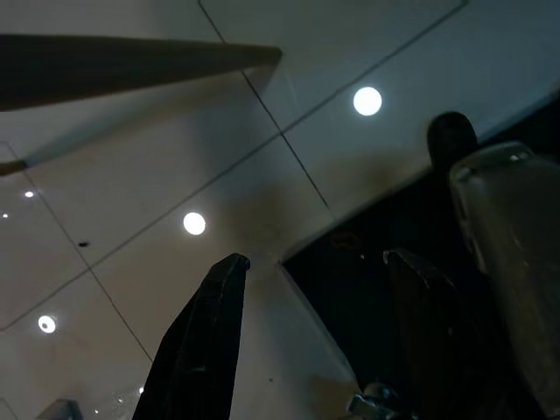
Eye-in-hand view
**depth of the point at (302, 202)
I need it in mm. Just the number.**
672

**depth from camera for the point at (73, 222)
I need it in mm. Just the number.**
828

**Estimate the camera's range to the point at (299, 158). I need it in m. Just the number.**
0.659

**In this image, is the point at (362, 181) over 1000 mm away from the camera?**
No.

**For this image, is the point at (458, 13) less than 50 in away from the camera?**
Yes.

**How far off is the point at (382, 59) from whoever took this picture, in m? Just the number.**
0.591

